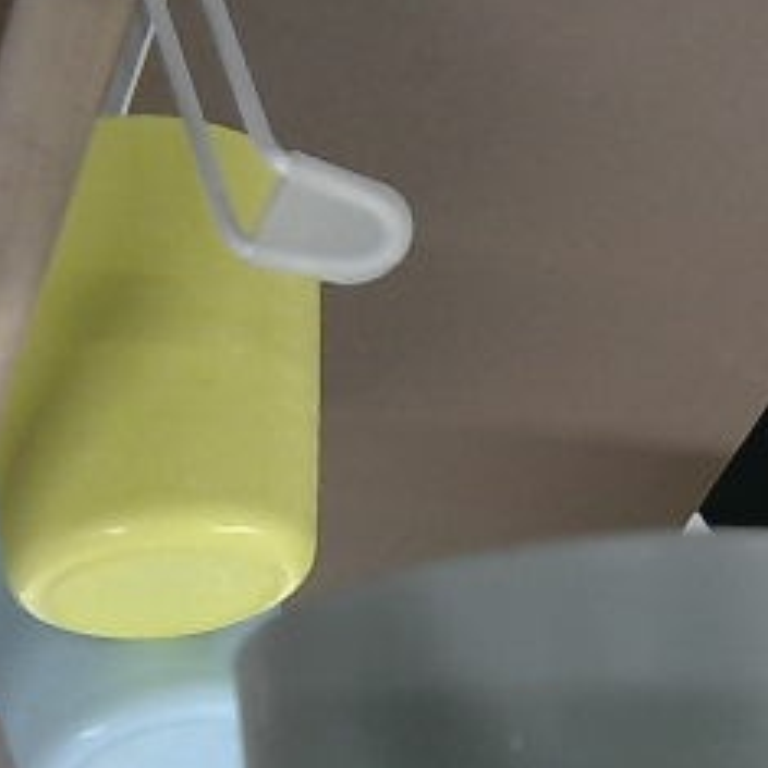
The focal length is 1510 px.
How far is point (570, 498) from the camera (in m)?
0.56
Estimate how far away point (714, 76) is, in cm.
44.5
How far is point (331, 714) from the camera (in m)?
0.13
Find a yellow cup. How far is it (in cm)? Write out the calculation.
Position in the image: (158, 439)
Endpoints: (155, 119), (155, 635)
Size in pixels = 635 − 119 = 516 px
Real size ≈ 9.9 cm
Depth = focal length × real size / size in pixels = 1510 × 9.9 / 516 = 29.0 cm
